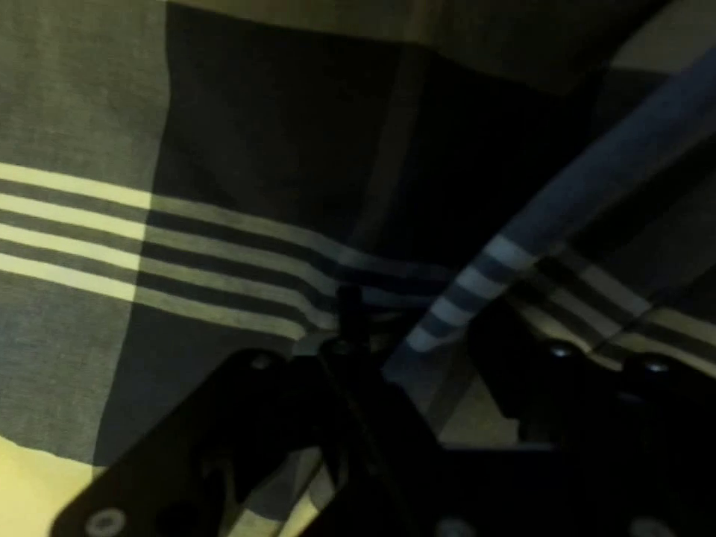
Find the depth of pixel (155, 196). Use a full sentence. The camera is separated from pixel (155, 196) by 7.1in.
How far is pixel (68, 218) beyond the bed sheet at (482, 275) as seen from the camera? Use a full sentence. Taking the bed sheet at (482, 275) as the reference, pixel (68, 218) is farther away by 1.7in.
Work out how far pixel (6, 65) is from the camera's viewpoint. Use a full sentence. Pixel (6, 65) lies at roughly 6.7in from the camera.
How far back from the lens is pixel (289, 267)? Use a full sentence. From the viewpoint of this photo, pixel (289, 267) is 7.2in away.
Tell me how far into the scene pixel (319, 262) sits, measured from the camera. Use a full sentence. The scene depth at pixel (319, 262) is 7.1in.
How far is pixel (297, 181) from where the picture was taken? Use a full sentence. Seen from the camera, pixel (297, 181) lies at a depth of 6.9in.
